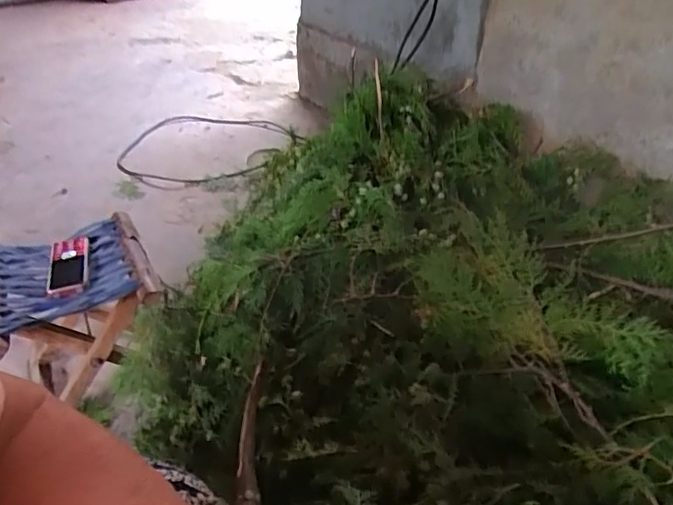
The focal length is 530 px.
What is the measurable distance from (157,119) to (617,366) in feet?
4.387

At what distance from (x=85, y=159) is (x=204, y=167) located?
0.339 metres

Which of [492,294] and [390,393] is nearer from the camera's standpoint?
[492,294]

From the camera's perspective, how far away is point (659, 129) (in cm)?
94.1

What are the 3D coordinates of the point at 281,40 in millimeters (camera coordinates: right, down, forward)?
(-237, -910, 2258)

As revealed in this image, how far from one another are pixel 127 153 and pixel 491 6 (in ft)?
3.310

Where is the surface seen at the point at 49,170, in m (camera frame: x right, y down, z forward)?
(-0.777, -0.222, 1.424)

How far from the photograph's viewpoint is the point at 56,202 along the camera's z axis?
4.344ft

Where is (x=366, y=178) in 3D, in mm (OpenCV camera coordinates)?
(54, -130, 929)

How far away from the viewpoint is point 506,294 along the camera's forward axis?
0.554 metres

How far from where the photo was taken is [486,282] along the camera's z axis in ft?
1.843

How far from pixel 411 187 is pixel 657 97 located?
18.00 inches

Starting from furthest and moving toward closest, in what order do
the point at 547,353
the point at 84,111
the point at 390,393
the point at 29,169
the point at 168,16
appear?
the point at 168,16 > the point at 84,111 > the point at 29,169 > the point at 390,393 > the point at 547,353

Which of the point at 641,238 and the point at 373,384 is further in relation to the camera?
the point at 641,238

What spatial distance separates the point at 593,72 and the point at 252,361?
867 mm

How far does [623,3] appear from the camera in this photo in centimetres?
91.8

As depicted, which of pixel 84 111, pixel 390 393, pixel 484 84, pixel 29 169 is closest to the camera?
pixel 390 393

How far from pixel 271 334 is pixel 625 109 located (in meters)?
0.767

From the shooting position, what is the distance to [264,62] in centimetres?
206.4

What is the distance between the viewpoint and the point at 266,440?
66.3cm

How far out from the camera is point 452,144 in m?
1.038

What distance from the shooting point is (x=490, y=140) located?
0.950 m

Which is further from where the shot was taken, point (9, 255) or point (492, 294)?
point (9, 255)
